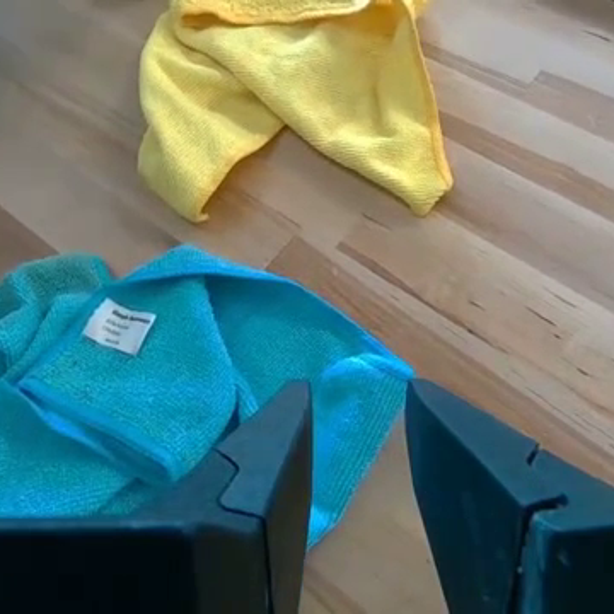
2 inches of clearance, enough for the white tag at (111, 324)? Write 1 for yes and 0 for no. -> 1
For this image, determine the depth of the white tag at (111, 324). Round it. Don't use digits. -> Ten inches.
